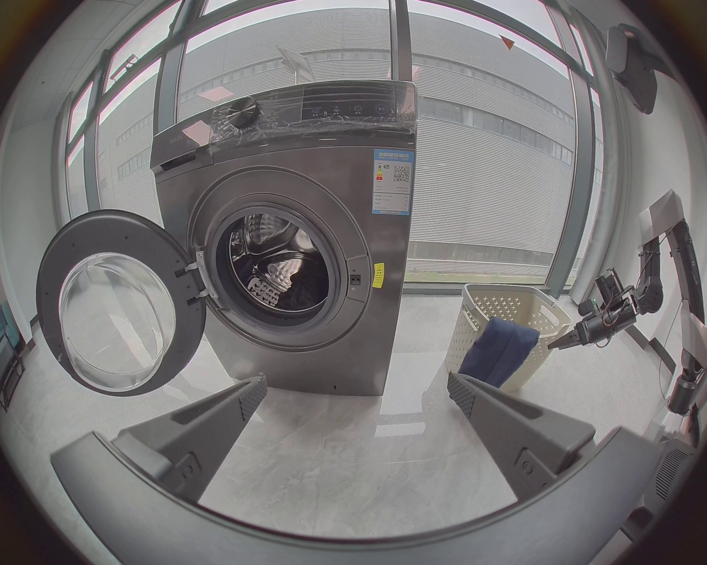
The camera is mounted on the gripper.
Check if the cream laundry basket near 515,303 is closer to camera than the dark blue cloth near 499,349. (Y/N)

N.

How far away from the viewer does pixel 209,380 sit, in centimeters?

Roughly 60.5 cm.

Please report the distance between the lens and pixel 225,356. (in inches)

Roughly 21.8 in.

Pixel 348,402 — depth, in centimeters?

Roughly 59.5 cm.

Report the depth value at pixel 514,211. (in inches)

Roughly 40.0 in.

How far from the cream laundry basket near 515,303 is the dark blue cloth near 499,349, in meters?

Roughly 0.383 m.

